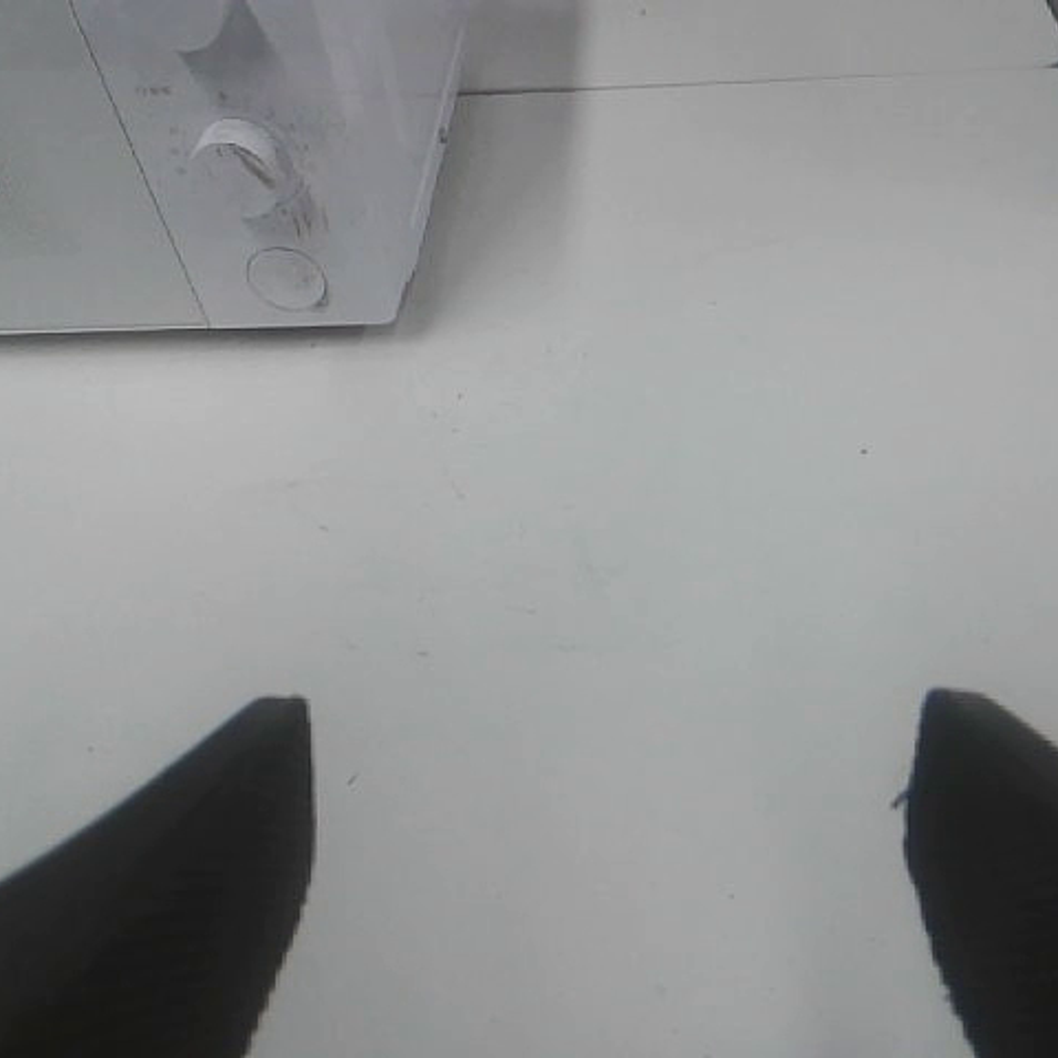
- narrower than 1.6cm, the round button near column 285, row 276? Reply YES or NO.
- NO
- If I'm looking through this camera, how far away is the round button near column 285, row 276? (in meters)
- The round button near column 285, row 276 sits about 0.513m away.
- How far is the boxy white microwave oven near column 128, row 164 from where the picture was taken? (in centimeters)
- That's 47.1cm.
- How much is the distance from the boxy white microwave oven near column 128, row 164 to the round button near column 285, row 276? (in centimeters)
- It's about 7.8cm.
